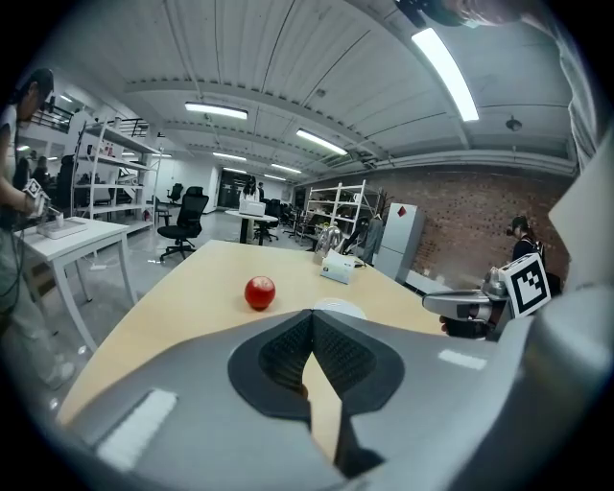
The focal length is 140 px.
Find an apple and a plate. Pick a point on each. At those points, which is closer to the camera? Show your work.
Apple: pixel (260, 292), depth ≈ 32.1 cm
Plate: pixel (342, 308), depth ≈ 40.2 cm
Depths: 32.1 < 40.2
Closer to the camera: apple
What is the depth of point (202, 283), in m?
0.372
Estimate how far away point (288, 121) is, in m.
2.543
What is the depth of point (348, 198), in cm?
411.9
